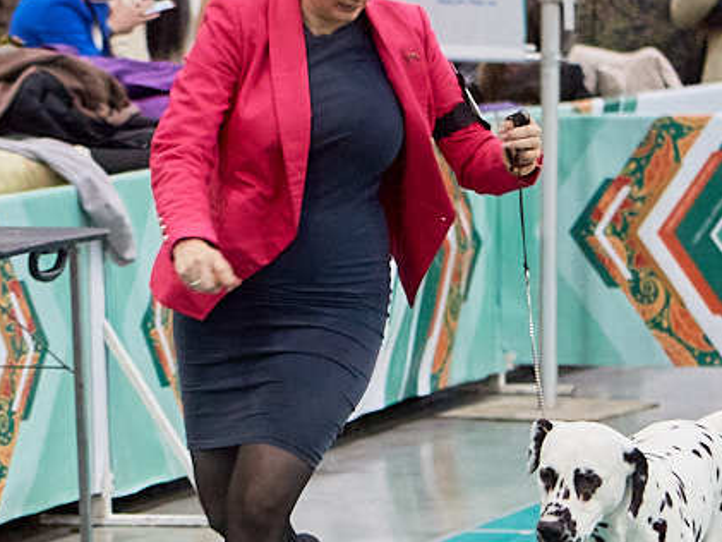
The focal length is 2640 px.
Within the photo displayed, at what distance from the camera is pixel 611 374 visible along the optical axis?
10522mm

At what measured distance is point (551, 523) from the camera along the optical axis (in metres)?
4.51

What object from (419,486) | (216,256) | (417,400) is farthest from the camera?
(417,400)

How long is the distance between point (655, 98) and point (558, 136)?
1.17m

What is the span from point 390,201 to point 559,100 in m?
4.97

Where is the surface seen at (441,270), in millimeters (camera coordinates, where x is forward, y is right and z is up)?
(9305, 284, 3)

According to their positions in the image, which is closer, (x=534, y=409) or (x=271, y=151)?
(x=271, y=151)

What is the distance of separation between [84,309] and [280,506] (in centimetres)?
291

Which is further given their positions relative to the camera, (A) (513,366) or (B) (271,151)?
(A) (513,366)

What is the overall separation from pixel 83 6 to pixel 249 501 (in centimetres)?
418

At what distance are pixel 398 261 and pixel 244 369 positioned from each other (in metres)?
0.39

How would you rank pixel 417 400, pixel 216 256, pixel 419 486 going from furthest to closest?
1. pixel 417 400
2. pixel 419 486
3. pixel 216 256

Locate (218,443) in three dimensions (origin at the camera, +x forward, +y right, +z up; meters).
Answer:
(5.06, -0.27, -0.33)

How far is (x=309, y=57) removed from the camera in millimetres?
5032

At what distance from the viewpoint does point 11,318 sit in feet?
24.4

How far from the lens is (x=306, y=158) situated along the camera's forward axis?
4.98 m

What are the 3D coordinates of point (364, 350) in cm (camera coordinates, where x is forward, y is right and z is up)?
(516, 1, -16)

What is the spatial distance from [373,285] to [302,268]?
180 mm

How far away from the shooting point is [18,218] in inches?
291

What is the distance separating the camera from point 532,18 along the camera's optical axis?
38.5ft

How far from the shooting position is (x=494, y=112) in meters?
9.62

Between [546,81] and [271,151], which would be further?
[546,81]

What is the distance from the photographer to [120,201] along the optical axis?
7826mm
